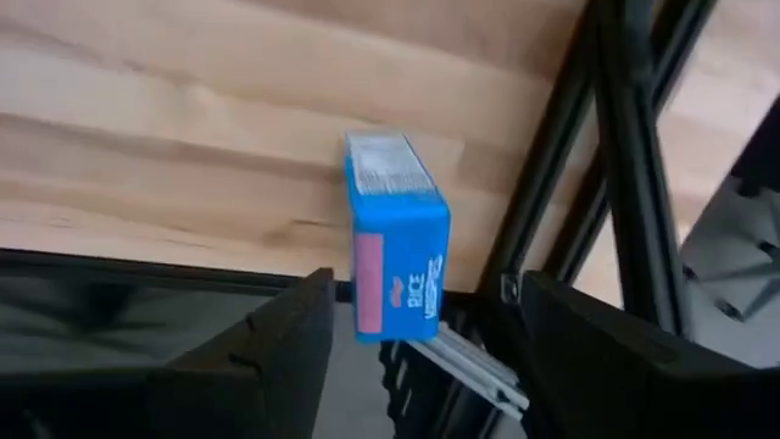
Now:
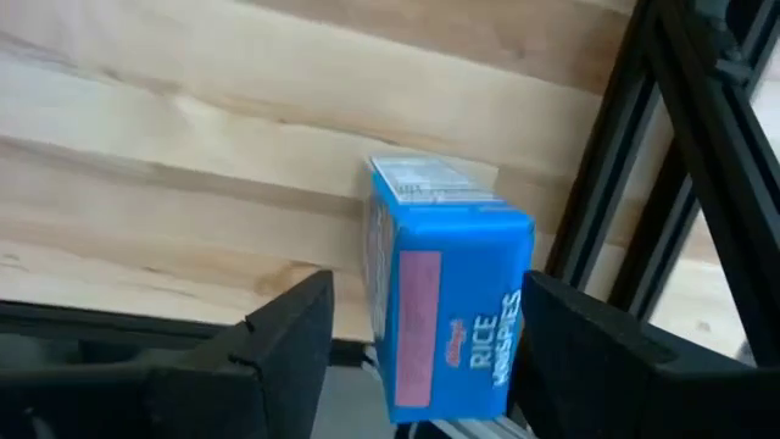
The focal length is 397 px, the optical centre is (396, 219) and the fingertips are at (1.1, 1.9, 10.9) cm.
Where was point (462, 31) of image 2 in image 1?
[438, 27]
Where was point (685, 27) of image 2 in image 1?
[614, 40]
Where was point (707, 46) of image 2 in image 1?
[628, 60]
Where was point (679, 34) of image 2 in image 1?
[609, 46]
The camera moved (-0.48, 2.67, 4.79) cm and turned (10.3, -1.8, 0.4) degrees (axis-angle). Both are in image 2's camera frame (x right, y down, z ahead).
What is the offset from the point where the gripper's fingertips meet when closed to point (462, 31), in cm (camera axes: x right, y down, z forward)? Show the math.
Same point in image 1: (438, 27)
Lens distortion: small
Corrected for the turn = (438, 27) rotated by (-10.3, 1.8, -0.4) degrees = (446, 108)
Shift in y = 108 - 31 = 77 px
Pixels from centre = 108 - 219 = -111 px
Depth = (focal length * move down - pixels from centre * move ahead) / shift = (397 * 2.67 - (-111) * 4.79) / 77 = (1059.99 - (-531.69)) / 77 = 1591.68 / 77 = 20.7 cm
Right of the camera = (x - centre x) * depth / focal length = (462 - 396) * 20.7 / 397 = 3.4 cm
Down from the camera = (y - centre y) * depth / focal length = (31 - 219) * 20.7 / 397 = -9.8 cm
Offset = (right, down, depth) - fingertips = (3.4, -9.8, 20.7) - (1.1, 1.9, 10.9) = (2.3, -11.7, 9.8) cm
Between the fingers? no
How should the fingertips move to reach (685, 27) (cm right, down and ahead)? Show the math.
Same point in image 1: (614, 40)
Lens distortion: small
Corrected for the turn = (614, 40) rotated by (-10.3, 1.8, -0.4) degrees = (615, 117)
Shift in y = 117 - 27 = 90 px
Pixels from centre = 117 - 219 = -102 px
Depth = (focal length * move down - pixels from centre * move ahead) / shift = (397 * 2.67 - (-102) * 4.79) / 90 = (1059.99 - (-488.58)) / 90 = 1548.57 / 90 = 17.2 cm
Right of the camera ~ 12.7 cm
Down from the camera ~ -8.5 cm
Offset = (right, down, depth) - fingertips = (12.7, -8.5, 17.2) - (1.1, 1.9, 10.9) = (11.6, -10.4, 6.3) cm
Between the fingers? no
